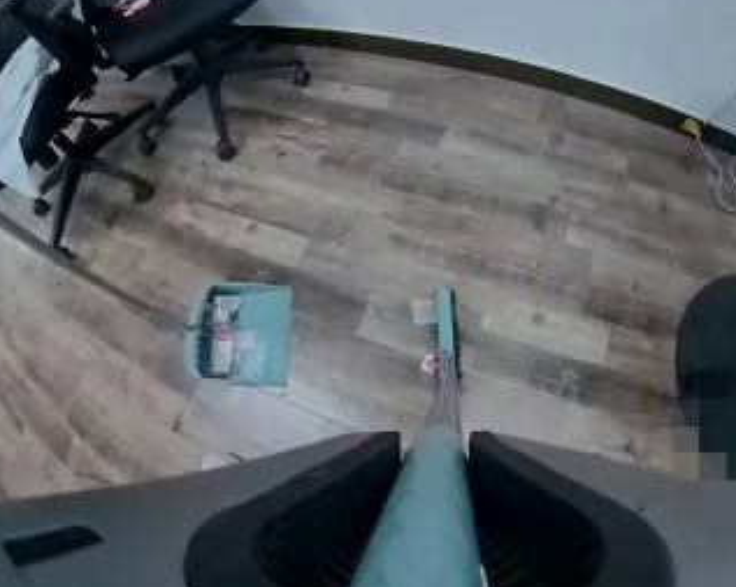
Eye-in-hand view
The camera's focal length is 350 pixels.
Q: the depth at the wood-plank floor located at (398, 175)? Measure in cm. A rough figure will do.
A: 97cm
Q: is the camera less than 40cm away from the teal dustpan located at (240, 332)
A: no
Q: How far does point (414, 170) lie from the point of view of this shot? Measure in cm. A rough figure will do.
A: 96cm
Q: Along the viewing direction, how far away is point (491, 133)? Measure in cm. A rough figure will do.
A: 96cm
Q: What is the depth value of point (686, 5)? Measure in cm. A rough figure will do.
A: 49cm
